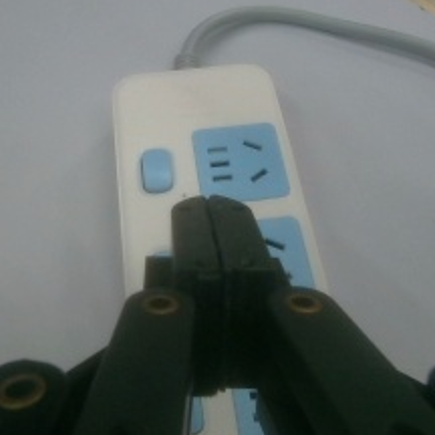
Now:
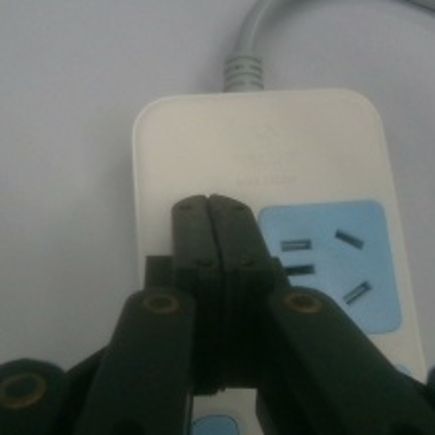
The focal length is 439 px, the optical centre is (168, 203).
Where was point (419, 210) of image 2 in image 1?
[322, 151]
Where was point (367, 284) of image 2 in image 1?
[265, 170]
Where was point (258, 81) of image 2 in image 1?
[196, 68]
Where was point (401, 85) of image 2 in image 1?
[304, 75]
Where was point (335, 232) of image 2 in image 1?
[243, 142]
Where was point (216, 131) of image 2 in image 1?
[165, 91]
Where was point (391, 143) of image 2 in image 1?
[299, 110]
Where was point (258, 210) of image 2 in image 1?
[193, 134]
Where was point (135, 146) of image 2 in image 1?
[115, 103]
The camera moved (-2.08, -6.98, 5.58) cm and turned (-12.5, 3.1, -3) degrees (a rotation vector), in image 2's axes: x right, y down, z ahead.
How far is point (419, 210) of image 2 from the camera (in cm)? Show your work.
In image 1: (322, 151)
Lens distortion: small
Corrected for the turn = (322, 151) rotated by (12.5, -3.1, 3) degrees = (308, 60)
Parallax in y = 60 - 210 = -150 px
Pixels from centre = 60 - 203 = -143 px
Depth = (focal length * move down - pixels from centre * move ahead) / parallax = (439 * (-6.98) - (-143) * 5.58) / (-150) = (-3064.22 - (-797.94)) / (-150) = -2266.28 / (-150) = 15.1 cm
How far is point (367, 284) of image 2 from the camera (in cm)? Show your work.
In image 1: (265, 170)
Lens distortion: small
Corrected for the turn = (265, 170) rotated by (12.5, -3.1, 3) degrees = (248, 76)
Parallax in y = 76 - 284 = -208 px
Pixels from centre = 76 - 203 = -127 px
Depth = (focal length * move down - pixels from centre * move ahead) / parallax = (439 * (-6.98) - (-127) * 5.58) / (-208) = (-3064.22 - (-708.66)) / (-208) = -2355.56 / (-208) = 11.3 cm
